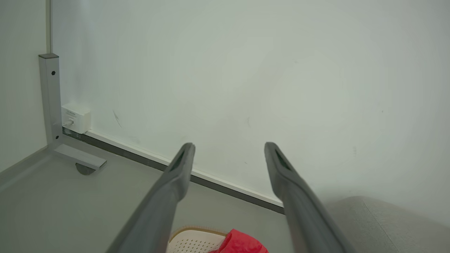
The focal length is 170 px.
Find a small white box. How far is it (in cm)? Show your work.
Location: (75, 112)
Endpoints: (76, 104), (76, 131)
Size in the image = 131 - 104 = 27 px
True size: about 10.6 cm
Depth = focal length * true size / size in the image = 170 * 10.6 / 27 = 66.7 cm
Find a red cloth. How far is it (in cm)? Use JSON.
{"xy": [239, 242], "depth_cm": 46.0}
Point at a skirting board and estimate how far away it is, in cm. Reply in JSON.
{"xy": [200, 177], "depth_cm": 75.6}
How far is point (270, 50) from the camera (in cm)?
51.8
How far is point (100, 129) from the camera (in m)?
0.695
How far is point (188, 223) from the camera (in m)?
0.614
